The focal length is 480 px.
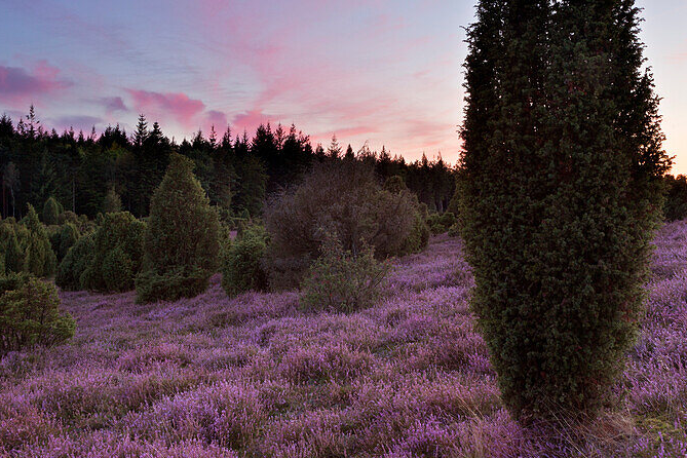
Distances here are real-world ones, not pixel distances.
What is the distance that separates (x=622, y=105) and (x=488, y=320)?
240 cm

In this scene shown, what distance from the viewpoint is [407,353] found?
7994 mm

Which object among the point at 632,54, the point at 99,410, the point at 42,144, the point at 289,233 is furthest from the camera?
the point at 42,144

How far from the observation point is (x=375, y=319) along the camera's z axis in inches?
435

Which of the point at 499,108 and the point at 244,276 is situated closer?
the point at 499,108

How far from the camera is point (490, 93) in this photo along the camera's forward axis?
4590mm

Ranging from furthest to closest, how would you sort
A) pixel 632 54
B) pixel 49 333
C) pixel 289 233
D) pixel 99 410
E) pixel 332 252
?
pixel 289 233
pixel 332 252
pixel 49 333
pixel 99 410
pixel 632 54

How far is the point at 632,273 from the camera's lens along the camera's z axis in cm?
424

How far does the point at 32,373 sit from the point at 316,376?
5986 mm

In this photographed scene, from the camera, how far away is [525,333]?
445 centimetres

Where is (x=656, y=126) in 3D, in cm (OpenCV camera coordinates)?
(294, -96, 418)

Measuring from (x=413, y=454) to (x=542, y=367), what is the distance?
1434 millimetres

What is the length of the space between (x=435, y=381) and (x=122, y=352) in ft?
24.9

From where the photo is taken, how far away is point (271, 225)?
67.6 feet

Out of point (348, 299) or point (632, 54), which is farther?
point (348, 299)

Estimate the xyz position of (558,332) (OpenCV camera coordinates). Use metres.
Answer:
(1.93, 0.90, 4.28)

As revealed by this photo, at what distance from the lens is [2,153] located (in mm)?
74890

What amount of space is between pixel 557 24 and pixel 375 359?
18.5ft

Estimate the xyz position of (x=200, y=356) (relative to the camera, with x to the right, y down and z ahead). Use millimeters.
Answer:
(-2733, 2418, 9836)

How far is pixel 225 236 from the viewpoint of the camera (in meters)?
25.4

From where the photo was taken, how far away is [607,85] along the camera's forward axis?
13.2 feet

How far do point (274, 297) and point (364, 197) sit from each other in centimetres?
613

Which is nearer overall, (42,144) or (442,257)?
(442,257)
